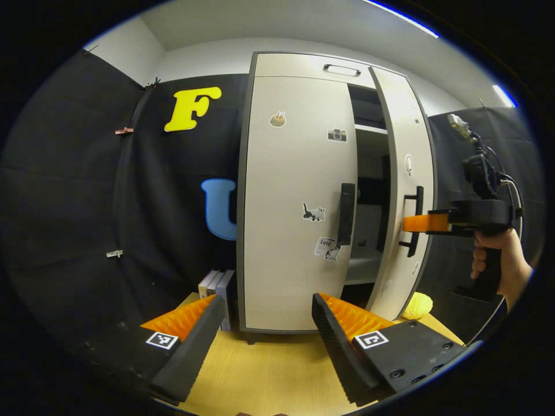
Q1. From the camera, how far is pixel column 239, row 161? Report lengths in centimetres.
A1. ~39 centimetres

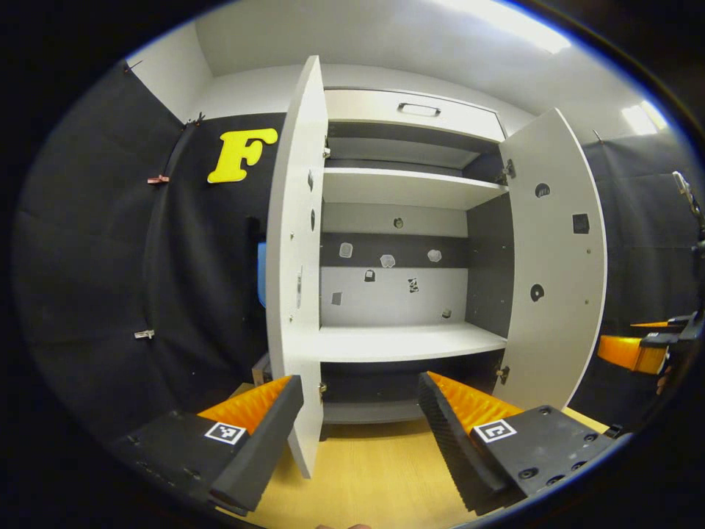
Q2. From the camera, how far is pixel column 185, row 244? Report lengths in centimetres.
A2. ~70 centimetres

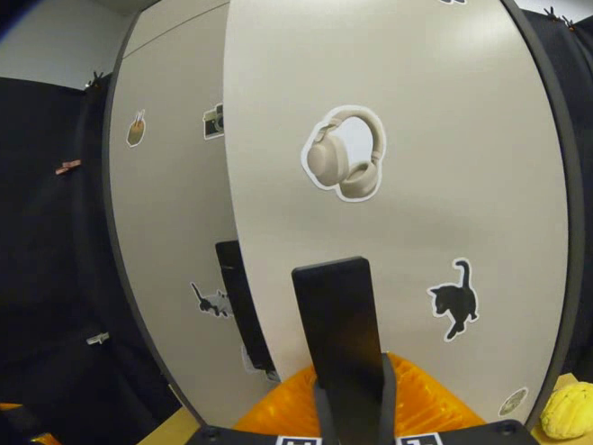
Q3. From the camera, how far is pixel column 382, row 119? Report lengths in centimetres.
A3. ~13 centimetres

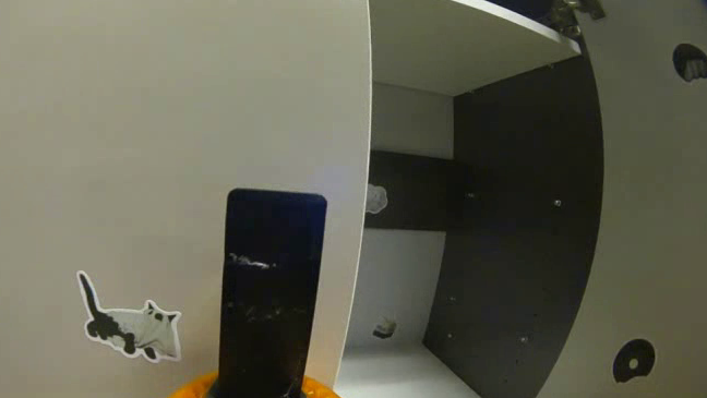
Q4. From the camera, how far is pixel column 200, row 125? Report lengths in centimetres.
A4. ~13 centimetres

